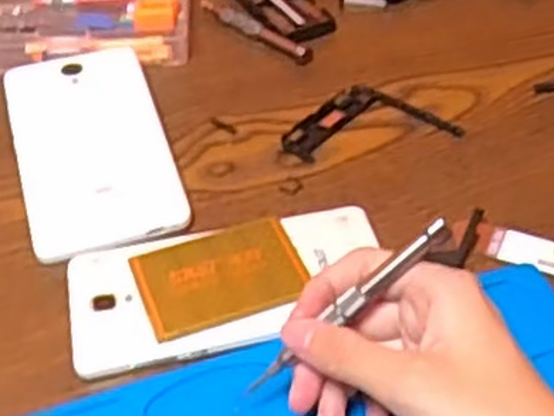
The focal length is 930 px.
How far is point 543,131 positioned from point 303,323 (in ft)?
0.753

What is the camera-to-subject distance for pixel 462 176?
0.483 metres

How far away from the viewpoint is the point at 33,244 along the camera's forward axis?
454 mm

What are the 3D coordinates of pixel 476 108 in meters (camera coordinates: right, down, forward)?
(0.115, -0.057, 0.529)

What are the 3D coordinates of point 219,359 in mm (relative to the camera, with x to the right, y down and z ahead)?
(-24, 64, 395)

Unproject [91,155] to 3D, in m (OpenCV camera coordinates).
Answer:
(-0.096, -0.027, 0.490)

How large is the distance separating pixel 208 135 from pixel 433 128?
12.5 centimetres

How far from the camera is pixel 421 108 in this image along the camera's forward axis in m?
0.529

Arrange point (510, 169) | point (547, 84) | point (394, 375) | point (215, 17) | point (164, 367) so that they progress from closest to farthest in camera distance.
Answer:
point (394, 375), point (164, 367), point (510, 169), point (547, 84), point (215, 17)

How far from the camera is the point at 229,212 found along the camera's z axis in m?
0.471

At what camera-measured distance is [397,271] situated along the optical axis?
352 millimetres

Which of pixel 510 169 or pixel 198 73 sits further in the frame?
pixel 198 73

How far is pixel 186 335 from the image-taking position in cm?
40.3

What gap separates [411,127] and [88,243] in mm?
187

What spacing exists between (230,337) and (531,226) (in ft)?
0.538

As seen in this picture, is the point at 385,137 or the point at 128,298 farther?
the point at 385,137

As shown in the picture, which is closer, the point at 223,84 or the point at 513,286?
the point at 513,286

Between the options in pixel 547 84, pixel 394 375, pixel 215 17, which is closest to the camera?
pixel 394 375

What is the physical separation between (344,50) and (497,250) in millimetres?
193

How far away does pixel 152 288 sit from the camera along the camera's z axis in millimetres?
421

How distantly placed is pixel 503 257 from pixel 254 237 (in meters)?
0.118

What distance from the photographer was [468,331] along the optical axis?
1.090 ft

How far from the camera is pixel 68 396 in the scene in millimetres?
392
